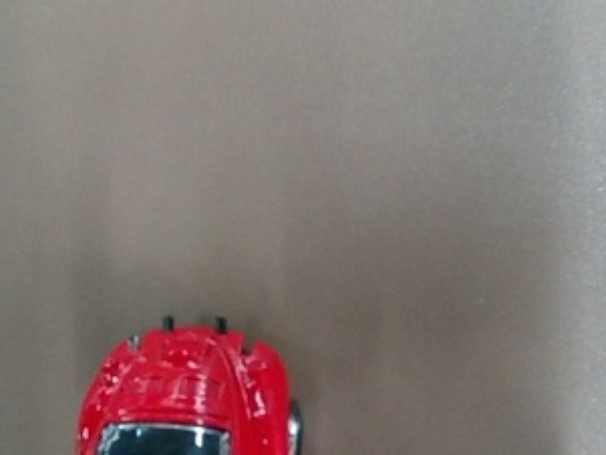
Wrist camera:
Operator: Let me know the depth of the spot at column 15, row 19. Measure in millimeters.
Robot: around 171 mm
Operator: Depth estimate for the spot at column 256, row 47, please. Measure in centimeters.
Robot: around 16.3 cm
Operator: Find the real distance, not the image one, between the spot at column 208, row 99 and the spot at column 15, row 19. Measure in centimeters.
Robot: around 4.9 cm
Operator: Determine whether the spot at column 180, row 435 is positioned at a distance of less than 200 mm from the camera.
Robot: yes
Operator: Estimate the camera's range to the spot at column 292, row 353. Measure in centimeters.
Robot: around 16.6 cm
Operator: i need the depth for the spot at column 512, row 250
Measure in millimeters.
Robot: around 158 mm
